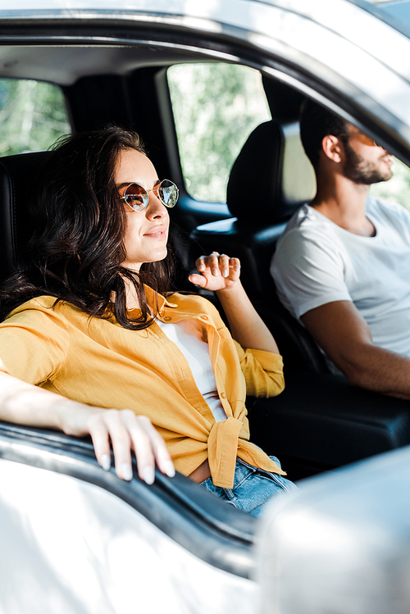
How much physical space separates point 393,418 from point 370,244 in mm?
797

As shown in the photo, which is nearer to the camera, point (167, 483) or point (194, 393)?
point (167, 483)

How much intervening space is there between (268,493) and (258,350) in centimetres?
53

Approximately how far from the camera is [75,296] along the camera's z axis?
1461 mm

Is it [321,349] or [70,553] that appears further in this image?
[321,349]

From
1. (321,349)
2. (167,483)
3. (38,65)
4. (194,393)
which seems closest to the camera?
(167,483)

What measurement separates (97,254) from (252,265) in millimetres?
910

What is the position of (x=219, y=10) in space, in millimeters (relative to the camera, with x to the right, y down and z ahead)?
(20, -411, 837)

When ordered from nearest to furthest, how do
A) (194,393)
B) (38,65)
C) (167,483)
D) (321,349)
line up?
(167,483)
(194,393)
(321,349)
(38,65)

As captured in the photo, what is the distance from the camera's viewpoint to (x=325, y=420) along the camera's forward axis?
1.69 meters

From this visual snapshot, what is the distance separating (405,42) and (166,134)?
2.51 m

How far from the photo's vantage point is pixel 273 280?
7.61 ft

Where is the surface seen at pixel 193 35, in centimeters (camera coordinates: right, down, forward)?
(-2, -39, 86)

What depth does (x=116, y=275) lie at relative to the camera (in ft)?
5.04

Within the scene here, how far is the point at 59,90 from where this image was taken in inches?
114

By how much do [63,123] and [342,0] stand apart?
7.99 meters

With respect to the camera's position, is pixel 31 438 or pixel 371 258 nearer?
pixel 31 438

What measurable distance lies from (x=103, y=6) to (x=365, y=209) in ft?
5.31

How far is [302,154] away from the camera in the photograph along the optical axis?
252 centimetres

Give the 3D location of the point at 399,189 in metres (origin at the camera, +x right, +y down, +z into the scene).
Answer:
(2.10, -1.26, 6.51)

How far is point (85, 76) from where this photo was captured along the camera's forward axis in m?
2.83

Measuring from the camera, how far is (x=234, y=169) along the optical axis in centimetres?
253

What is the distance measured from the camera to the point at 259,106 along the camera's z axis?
804 centimetres
